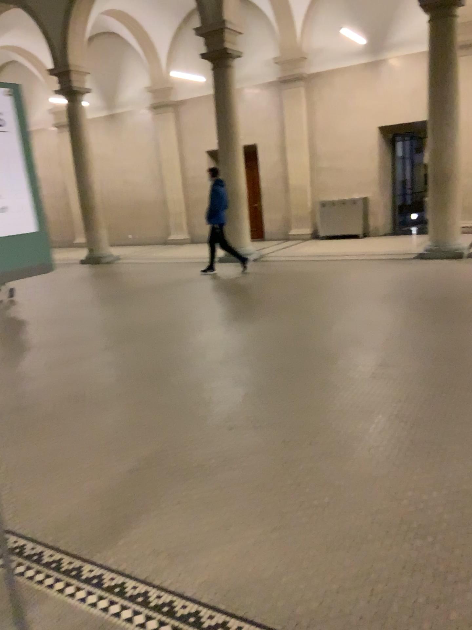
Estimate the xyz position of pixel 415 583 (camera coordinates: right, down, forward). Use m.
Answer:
(0.70, 1.07, 2.05)

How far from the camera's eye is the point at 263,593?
6.74 feet

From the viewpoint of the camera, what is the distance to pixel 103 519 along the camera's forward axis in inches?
103

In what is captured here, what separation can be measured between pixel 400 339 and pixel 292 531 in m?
2.90

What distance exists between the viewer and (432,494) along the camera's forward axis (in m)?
2.57

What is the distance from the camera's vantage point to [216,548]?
7.64ft

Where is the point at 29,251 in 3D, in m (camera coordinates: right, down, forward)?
(-0.44, -0.12, 1.13)

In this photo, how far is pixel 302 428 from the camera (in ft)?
11.1

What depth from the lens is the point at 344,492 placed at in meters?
2.66

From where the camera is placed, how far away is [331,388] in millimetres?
3975

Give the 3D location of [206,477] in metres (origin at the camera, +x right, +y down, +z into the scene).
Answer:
(-0.16, 0.94, 2.91)

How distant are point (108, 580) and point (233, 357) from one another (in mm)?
2791

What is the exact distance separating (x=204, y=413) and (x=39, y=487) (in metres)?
1.21

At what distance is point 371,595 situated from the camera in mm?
2002

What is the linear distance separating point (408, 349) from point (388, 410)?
4.13ft

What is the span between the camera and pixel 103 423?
374 cm

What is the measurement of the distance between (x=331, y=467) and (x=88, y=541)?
1.31 metres
